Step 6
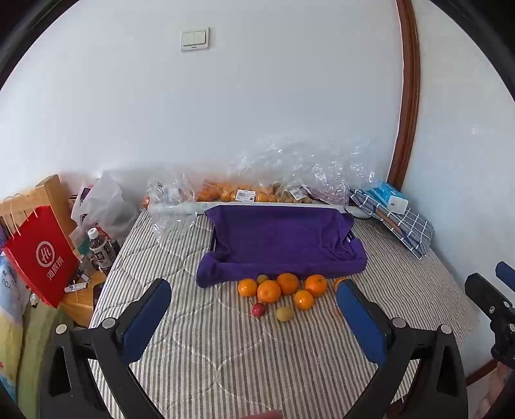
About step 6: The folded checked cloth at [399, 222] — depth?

~17.8 in

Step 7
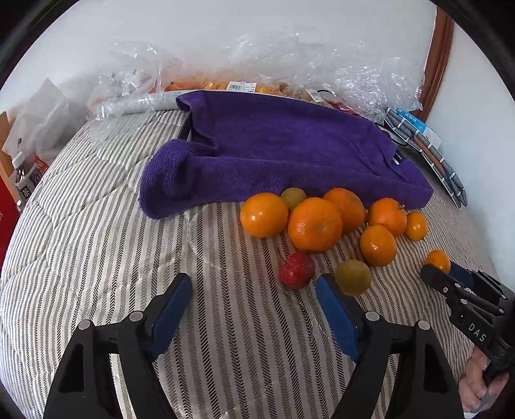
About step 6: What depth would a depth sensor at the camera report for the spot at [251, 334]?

~10.8 in

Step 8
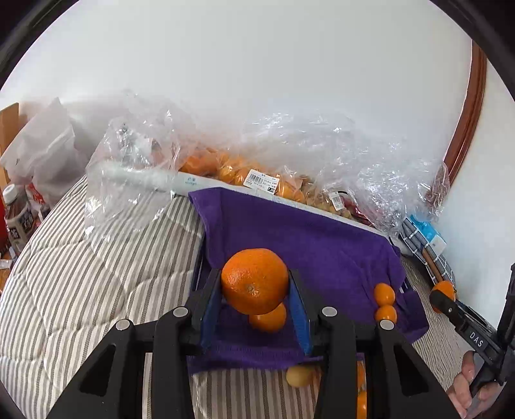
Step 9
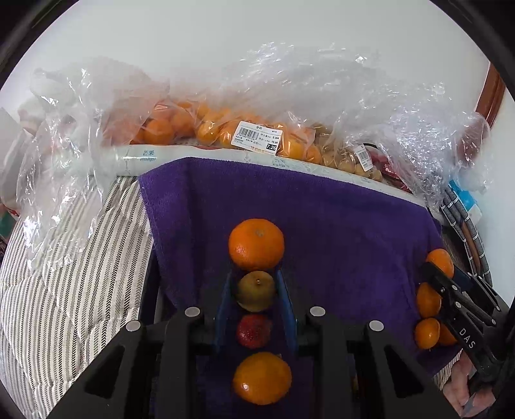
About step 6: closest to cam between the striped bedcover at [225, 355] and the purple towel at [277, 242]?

the striped bedcover

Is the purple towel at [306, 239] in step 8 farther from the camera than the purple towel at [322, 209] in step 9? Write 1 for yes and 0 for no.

1

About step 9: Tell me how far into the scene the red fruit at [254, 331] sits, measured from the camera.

~4.1 in

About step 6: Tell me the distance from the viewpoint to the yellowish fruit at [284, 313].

~11.5 in

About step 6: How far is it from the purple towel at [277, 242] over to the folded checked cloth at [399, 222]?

~14.2 in

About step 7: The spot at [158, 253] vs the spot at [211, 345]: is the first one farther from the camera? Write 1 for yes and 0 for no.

1

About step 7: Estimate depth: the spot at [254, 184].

~6.2 in

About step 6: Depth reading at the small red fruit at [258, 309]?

~11.8 in

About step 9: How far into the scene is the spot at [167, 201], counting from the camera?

~5.1 in

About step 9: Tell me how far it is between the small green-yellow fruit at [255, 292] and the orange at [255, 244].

~1.2 in

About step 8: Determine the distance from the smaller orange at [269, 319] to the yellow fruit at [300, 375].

~2.3 in

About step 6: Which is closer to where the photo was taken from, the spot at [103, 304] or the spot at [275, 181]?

the spot at [103, 304]

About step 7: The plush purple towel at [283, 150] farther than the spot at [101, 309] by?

~5.1 in

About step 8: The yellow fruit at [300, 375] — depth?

~5.0 in

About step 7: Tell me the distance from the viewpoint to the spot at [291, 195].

~6.1 in

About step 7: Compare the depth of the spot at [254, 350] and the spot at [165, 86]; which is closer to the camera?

the spot at [254, 350]

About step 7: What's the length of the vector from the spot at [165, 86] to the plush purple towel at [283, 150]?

~9.4 in

